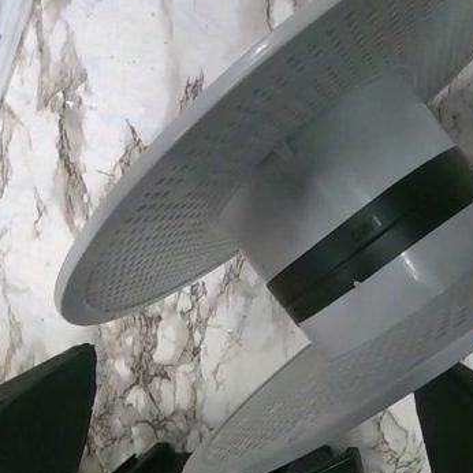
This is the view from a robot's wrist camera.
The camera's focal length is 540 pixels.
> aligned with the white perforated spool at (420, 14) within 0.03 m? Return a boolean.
false
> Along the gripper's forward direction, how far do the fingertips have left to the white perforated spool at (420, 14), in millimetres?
48
